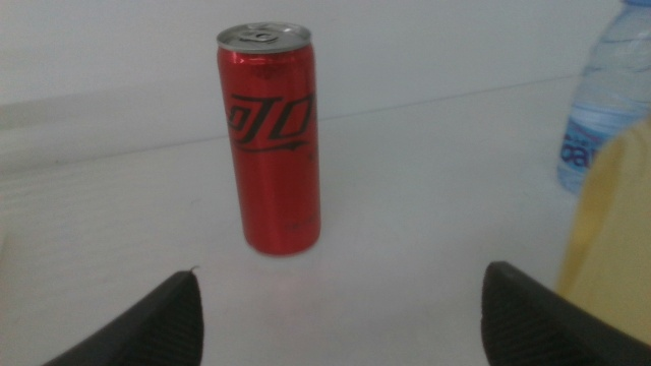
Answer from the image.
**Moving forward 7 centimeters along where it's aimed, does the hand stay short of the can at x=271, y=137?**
yes

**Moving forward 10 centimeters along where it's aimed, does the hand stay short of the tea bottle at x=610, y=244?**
no

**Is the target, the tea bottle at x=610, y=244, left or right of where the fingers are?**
right

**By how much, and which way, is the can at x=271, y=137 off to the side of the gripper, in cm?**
left by 3.5 centimeters

